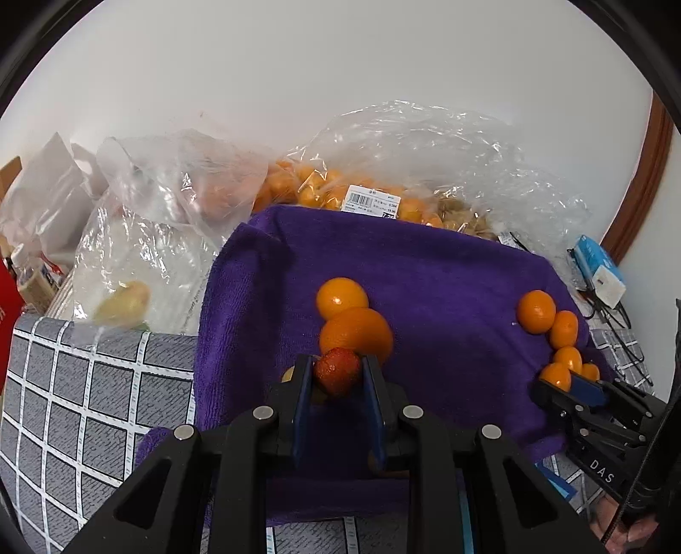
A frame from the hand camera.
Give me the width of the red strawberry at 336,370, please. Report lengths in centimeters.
2.1 centimeters.

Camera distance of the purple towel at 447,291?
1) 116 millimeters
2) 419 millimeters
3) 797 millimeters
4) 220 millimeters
4) 220 millimeters

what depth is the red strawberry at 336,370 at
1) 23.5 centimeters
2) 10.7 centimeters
2) 10.7 centimeters

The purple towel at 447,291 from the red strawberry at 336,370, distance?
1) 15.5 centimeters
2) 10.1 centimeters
1) 15.5 centimeters

